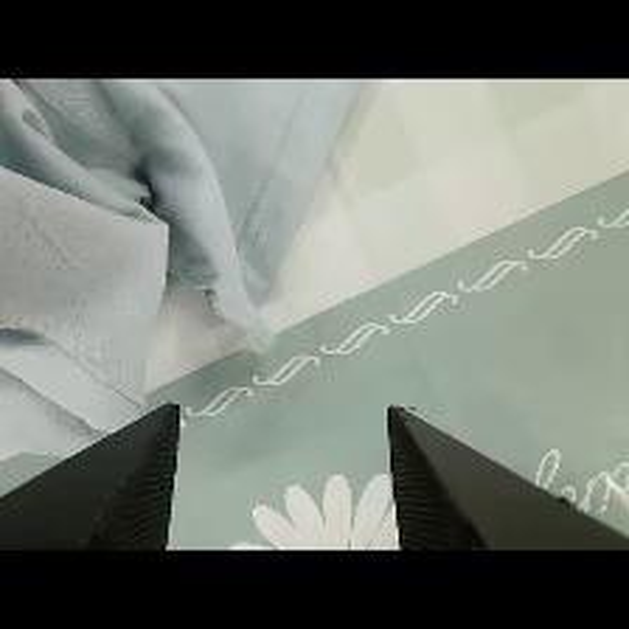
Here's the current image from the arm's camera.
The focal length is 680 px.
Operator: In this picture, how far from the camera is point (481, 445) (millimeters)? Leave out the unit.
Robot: 323
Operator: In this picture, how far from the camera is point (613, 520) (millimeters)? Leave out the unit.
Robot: 333
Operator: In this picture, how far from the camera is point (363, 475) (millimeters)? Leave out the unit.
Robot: 322
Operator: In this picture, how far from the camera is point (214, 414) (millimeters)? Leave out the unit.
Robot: 314
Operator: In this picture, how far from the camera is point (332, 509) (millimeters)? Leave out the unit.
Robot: 324
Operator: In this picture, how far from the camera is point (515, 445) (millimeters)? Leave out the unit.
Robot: 323
